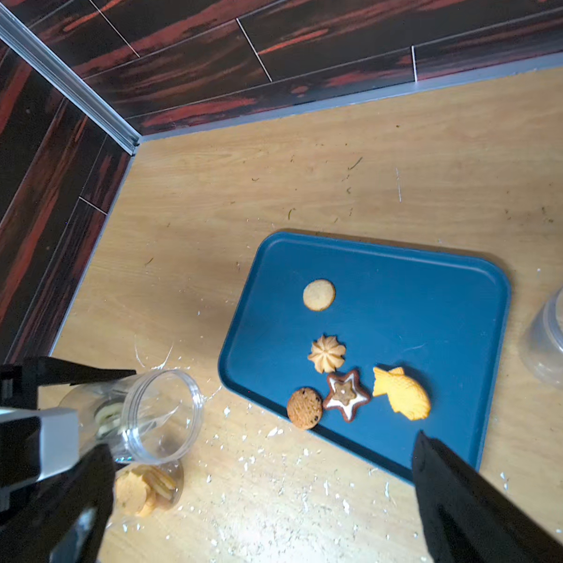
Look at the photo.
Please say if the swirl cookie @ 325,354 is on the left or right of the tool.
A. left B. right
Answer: B
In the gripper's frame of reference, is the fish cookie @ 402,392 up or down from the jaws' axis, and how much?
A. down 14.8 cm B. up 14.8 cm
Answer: A
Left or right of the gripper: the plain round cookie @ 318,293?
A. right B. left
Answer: A
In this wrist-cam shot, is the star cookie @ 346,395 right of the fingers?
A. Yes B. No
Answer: A
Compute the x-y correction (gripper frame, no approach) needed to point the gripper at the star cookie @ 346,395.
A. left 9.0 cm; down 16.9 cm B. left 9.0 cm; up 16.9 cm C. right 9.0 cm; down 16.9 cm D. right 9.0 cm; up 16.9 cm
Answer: C
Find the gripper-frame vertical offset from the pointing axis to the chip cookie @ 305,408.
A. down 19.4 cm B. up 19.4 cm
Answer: A
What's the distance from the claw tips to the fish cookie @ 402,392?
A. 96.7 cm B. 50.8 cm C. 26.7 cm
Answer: C
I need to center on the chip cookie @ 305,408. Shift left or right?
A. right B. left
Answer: A
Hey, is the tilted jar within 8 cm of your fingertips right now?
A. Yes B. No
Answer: B
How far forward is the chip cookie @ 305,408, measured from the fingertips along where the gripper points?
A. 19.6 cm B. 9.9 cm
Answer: A
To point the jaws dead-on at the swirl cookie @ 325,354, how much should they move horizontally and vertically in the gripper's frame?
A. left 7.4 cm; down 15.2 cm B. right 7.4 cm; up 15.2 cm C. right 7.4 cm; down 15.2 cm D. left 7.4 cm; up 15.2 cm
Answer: C
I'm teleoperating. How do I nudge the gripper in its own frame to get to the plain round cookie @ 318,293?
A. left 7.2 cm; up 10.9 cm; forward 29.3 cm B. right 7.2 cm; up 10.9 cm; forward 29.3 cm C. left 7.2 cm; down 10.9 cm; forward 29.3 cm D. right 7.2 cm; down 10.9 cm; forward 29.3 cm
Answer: D
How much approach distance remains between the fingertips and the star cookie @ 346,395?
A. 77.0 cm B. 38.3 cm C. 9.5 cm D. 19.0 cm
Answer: D
